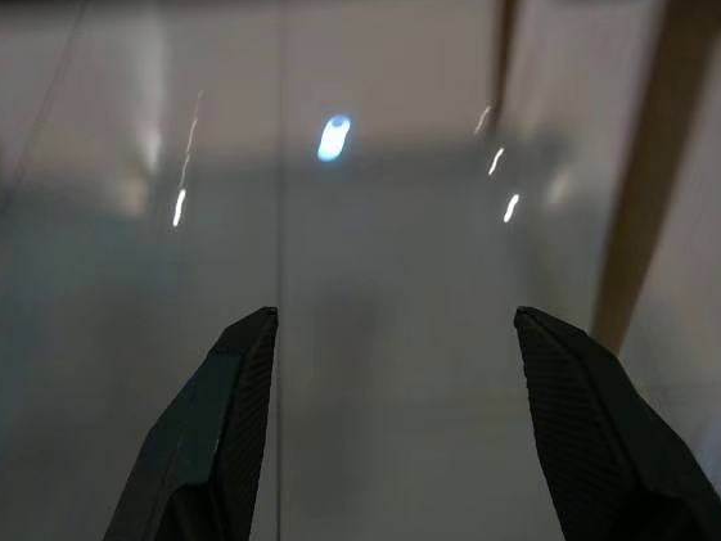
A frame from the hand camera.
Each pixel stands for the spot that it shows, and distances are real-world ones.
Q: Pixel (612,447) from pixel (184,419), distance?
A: 6.1 centimeters
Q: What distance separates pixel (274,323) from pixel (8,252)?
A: 96.7 centimeters
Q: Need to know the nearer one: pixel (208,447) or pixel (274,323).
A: pixel (208,447)
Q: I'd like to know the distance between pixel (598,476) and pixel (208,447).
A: 5.6 centimeters
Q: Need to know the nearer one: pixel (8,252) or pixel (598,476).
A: pixel (598,476)
